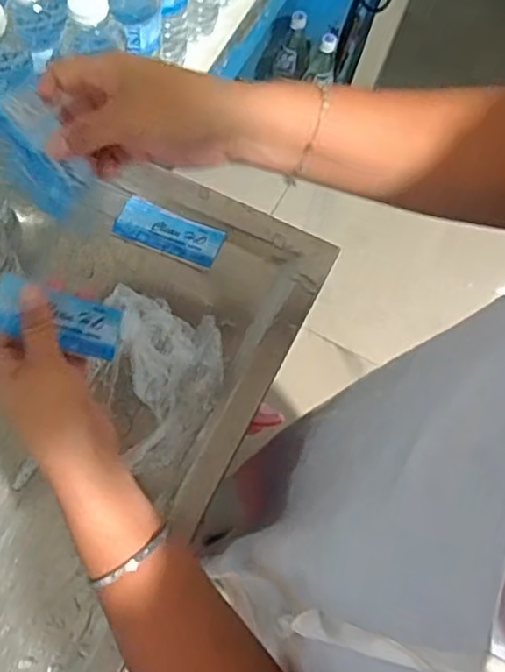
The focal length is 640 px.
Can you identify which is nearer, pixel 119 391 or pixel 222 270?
pixel 119 391

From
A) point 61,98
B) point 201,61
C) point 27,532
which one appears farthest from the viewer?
point 201,61

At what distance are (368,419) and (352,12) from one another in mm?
1274

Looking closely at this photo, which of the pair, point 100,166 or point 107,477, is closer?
point 107,477

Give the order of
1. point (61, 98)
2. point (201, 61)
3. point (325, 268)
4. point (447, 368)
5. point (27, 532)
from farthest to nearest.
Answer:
point (201, 61) > point (325, 268) > point (27, 532) > point (61, 98) > point (447, 368)

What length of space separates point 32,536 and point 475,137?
40.3 cm

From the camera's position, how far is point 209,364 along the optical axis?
0.513 m

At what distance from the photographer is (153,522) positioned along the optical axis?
1.193 feet

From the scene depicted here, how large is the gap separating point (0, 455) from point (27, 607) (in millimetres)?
116

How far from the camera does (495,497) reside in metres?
0.254

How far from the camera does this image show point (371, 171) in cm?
39.9

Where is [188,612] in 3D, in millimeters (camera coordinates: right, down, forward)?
(-38, 151, 351)

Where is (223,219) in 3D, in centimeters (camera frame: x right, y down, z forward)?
(-3.2, -10.5, 57.3)

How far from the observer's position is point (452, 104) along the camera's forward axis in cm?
39.3

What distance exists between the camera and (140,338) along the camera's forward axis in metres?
0.515

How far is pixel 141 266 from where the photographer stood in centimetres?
55.2

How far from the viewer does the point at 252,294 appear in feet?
1.825

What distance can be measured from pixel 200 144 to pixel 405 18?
1730 millimetres

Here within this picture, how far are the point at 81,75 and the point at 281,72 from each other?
1.292 meters

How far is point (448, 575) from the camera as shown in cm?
24.6

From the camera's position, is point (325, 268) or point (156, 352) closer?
point (156, 352)

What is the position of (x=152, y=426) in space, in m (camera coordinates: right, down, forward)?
(-0.084, 0.072, 0.506)

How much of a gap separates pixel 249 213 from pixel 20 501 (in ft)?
1.027
